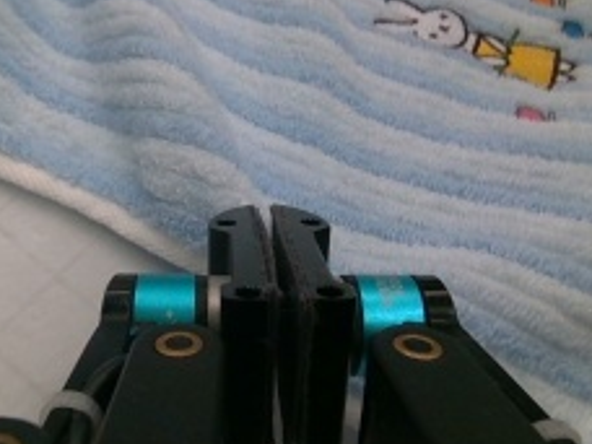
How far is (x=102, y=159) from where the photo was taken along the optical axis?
0.458 feet

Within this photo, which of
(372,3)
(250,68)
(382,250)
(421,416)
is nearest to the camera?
(421,416)

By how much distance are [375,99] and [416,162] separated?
2.4 centimetres

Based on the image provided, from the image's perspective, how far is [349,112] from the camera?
0.16 m

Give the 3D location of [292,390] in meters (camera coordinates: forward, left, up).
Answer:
(0.083, 0.001, -0.025)

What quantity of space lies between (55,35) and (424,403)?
153 mm

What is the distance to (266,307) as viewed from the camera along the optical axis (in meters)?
0.08

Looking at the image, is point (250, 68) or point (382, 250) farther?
point (250, 68)

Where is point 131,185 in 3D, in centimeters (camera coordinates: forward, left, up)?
(13.6, 4.1, 0.9)

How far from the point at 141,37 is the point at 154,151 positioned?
0.146 ft

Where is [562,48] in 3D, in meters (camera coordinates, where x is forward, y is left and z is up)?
(0.193, -0.083, 0.055)

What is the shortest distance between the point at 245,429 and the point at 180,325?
0.062ft

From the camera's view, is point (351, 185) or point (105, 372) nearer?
point (105, 372)

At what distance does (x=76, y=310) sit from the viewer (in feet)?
0.38

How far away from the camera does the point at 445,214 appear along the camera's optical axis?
147 mm

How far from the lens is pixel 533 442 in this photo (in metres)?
0.06

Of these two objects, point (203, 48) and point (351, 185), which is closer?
point (351, 185)

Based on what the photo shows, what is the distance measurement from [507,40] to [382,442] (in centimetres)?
15.7

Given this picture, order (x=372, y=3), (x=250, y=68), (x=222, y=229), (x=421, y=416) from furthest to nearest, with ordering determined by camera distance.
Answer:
(x=372, y=3) > (x=250, y=68) > (x=222, y=229) > (x=421, y=416)

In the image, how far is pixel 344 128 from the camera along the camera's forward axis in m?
0.16

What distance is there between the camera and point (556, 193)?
0.16 m

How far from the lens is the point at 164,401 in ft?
0.19

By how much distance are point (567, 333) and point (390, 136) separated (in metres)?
0.06
